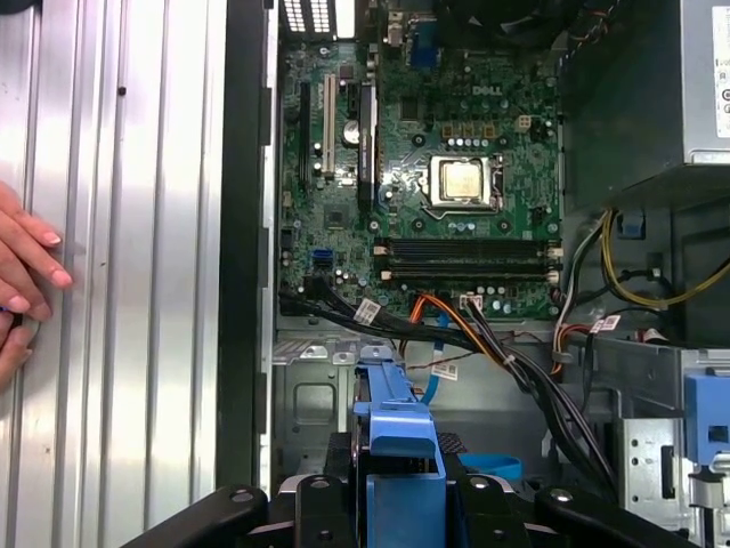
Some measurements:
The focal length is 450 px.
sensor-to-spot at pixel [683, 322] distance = 39.0 centimeters
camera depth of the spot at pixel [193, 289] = 40.9 centimeters
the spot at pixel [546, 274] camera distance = 39.1 centimeters
